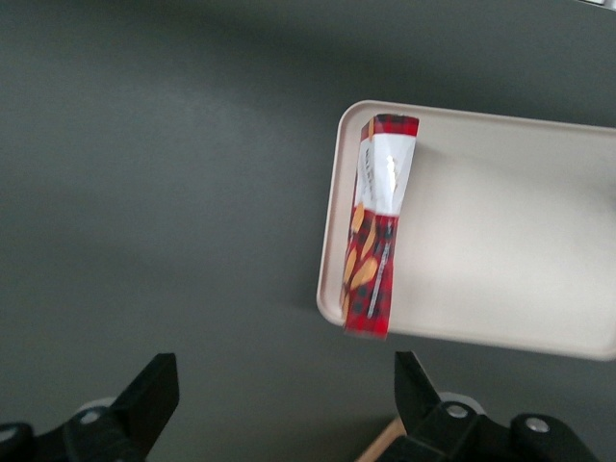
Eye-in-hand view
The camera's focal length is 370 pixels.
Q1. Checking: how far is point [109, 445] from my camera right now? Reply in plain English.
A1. Measured from the camera, point [109, 445] is 86 millimetres away.

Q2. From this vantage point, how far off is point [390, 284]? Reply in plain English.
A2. Point [390, 284] is at a depth of 355 millimetres.

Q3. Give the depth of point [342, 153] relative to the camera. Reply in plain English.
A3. Looking through the camera, point [342, 153] is about 443 millimetres away.

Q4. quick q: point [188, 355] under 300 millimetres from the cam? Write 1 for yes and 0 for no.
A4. 0

